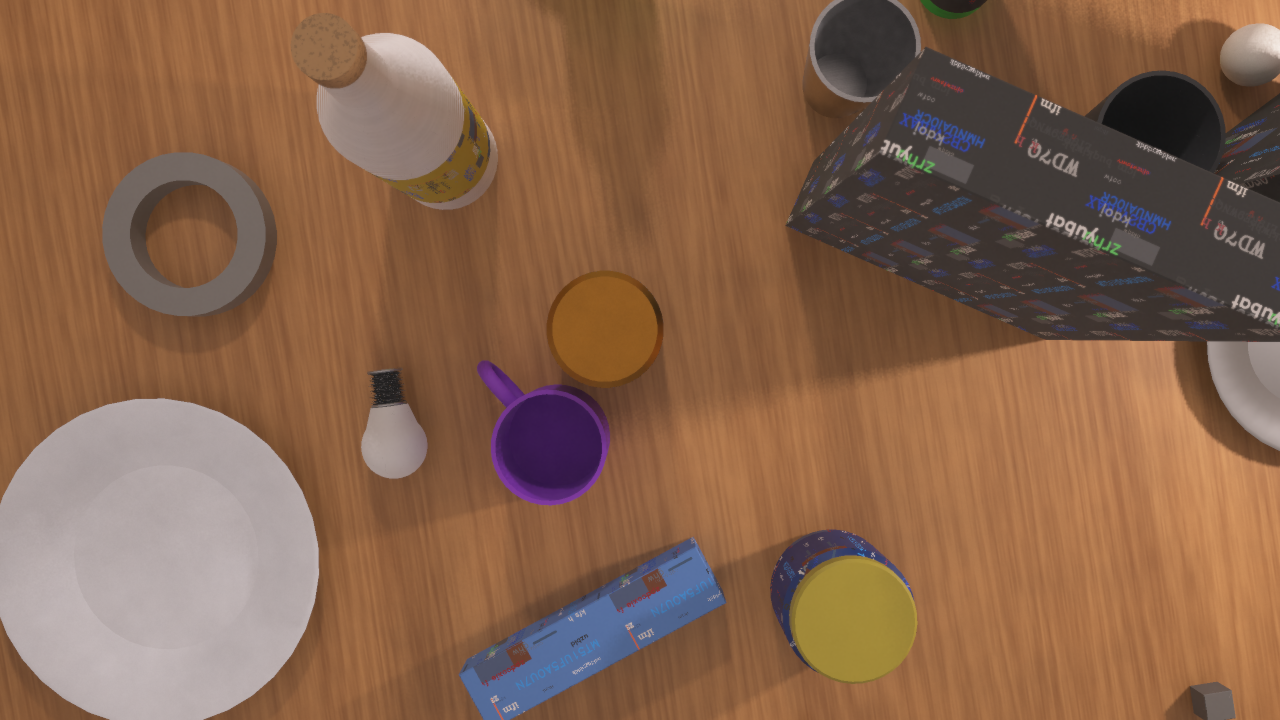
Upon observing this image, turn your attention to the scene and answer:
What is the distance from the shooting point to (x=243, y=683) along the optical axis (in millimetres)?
776

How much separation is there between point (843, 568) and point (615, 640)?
0.17 m

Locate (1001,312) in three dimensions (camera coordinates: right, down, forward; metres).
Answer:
(0.251, -0.033, 0.752)

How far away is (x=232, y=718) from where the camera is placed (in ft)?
2.61

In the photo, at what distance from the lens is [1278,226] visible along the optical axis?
0.47 m

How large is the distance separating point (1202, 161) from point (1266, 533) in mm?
289

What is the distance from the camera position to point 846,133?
2.115 ft

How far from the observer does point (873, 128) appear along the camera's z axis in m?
0.53

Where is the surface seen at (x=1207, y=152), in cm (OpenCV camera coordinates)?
(36.2, -13.2, 69.2)

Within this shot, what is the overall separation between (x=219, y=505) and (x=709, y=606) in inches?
14.24

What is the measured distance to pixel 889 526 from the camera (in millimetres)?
793

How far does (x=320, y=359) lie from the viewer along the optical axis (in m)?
0.79

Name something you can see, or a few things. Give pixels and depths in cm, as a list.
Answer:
- cup (857, 54): 77.3 cm
- can (605, 329): 68.0 cm

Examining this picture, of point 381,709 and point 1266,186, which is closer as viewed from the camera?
point 1266,186

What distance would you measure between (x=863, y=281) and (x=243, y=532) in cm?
48.6

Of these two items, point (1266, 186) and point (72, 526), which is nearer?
point (1266, 186)

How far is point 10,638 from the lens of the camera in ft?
2.53

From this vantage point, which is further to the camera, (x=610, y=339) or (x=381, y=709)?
(x=381, y=709)
